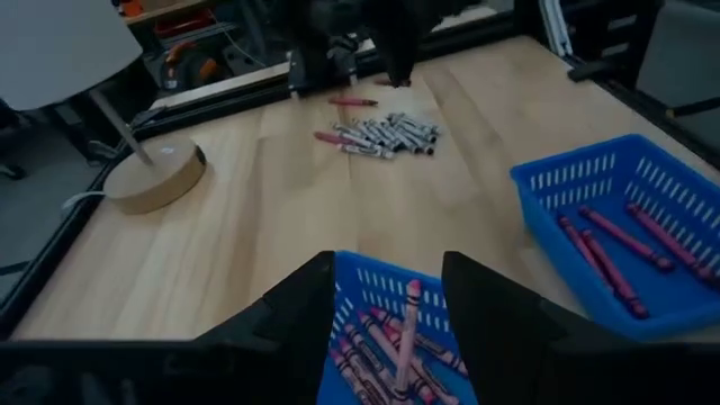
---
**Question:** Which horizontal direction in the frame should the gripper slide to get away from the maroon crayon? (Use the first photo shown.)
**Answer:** left

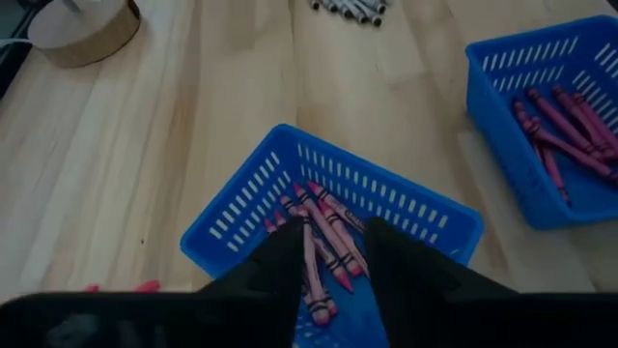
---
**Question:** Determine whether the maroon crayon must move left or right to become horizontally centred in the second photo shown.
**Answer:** left

